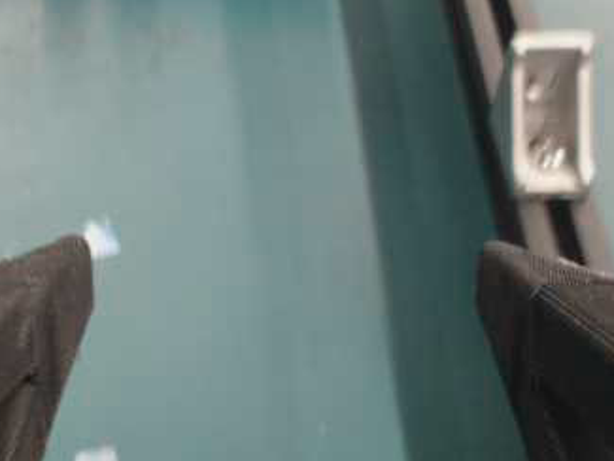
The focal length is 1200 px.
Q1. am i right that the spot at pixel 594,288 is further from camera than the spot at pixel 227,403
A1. nope

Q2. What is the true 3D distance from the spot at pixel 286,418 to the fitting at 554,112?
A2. 9.9 cm

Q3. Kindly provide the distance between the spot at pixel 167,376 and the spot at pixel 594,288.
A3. 16.9 cm

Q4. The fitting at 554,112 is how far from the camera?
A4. 29.8 cm

